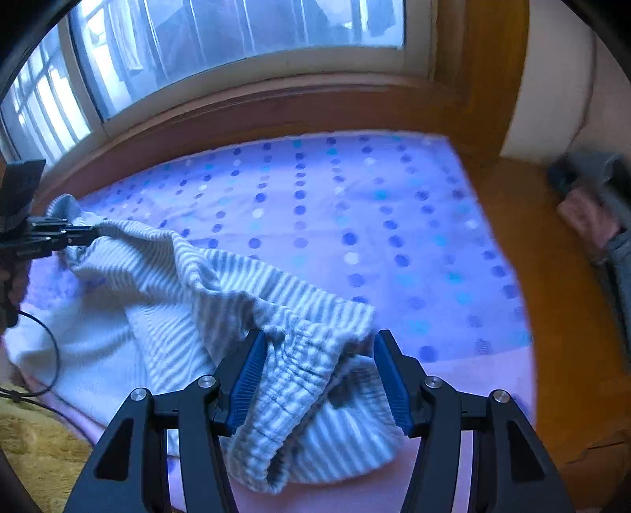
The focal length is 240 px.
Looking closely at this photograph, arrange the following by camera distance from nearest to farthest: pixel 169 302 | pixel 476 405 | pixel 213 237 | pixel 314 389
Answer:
1. pixel 476 405
2. pixel 314 389
3. pixel 169 302
4. pixel 213 237

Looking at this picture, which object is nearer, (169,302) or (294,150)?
(169,302)

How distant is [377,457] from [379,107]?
0.382m

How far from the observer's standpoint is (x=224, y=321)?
0.119m

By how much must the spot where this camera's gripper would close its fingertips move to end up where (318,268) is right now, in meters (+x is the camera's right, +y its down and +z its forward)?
(0.000, -0.035, 0.082)

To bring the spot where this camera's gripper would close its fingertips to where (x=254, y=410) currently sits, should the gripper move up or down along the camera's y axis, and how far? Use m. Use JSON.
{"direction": "down", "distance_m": 0.031}

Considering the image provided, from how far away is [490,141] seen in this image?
272 millimetres

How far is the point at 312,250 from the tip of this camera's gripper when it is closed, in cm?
10.8

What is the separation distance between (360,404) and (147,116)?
59.1cm

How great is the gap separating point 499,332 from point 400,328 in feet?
0.306

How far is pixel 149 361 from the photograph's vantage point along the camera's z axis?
130 millimetres

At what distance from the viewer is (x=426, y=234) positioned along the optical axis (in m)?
0.221

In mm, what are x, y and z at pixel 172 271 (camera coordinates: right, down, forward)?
(-112, 3, 165)

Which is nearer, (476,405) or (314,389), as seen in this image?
(476,405)

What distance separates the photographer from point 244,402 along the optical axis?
7.9 cm

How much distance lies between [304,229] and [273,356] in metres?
0.149

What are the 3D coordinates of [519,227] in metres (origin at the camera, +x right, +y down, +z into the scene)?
(0.240, -0.047, 0.213)

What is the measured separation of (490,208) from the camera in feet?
0.762

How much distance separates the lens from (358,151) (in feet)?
0.999

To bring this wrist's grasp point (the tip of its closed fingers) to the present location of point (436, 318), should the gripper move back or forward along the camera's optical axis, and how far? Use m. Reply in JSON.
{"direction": "forward", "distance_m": 0.046}

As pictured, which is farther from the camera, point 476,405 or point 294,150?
point 294,150

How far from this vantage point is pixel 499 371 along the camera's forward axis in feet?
0.465

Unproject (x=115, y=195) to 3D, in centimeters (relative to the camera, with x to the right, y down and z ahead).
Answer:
(-39.3, -13.8, 33.7)

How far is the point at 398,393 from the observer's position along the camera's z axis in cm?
7.9

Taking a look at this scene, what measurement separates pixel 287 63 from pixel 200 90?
17.1 centimetres

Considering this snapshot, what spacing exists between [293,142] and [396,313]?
281 millimetres

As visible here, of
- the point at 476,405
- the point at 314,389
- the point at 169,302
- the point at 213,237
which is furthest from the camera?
the point at 213,237
